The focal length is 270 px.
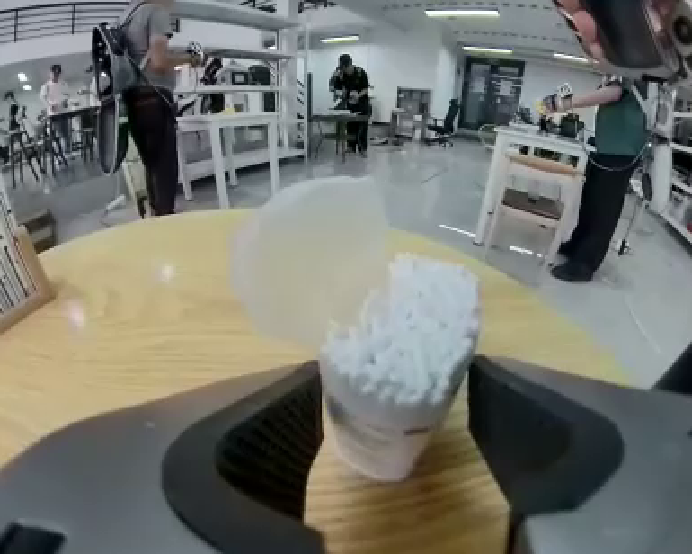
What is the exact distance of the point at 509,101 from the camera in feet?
14.01

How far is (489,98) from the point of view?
4.36 metres

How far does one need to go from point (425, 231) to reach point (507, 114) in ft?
15.78

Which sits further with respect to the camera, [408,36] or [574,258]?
[408,36]

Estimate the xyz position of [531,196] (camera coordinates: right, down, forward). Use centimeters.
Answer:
(107.0, -44.1, 130.3)

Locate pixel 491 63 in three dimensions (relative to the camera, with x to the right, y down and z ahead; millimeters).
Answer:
(2927, -4368, 4025)

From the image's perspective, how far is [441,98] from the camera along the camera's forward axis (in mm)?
4529

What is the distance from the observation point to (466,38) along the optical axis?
4.03 metres

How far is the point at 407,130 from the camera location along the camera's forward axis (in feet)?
16.25

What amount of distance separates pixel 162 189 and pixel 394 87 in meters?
4.98

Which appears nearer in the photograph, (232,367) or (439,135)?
(232,367)

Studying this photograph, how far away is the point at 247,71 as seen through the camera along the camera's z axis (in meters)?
2.48

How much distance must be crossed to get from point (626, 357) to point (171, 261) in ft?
5.50

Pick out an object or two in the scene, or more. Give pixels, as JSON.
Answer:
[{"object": "cotton swab container", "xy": [394, 389]}]

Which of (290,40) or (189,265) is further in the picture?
(290,40)

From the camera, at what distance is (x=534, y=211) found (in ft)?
3.95

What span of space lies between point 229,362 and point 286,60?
4182 mm

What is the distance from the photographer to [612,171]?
97.9 centimetres
